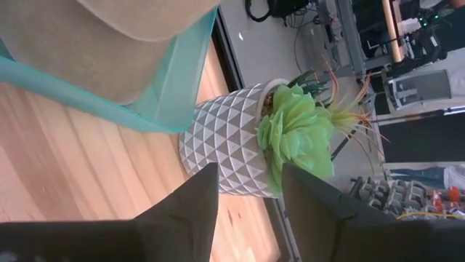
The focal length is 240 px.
approach-axis distance from the gripper tips to the teal bin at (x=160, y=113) (cm): 17
remaining stroke from the gripper tips to the khaki hat at (x=59, y=38) (cm): 9
offset from gripper axis to the khaki hat at (x=59, y=38) (cm; count right and down as positive): (-14, -6)
forward distance from fingertips along the approach axis to the white patterned plant pot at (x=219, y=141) (cm): 13
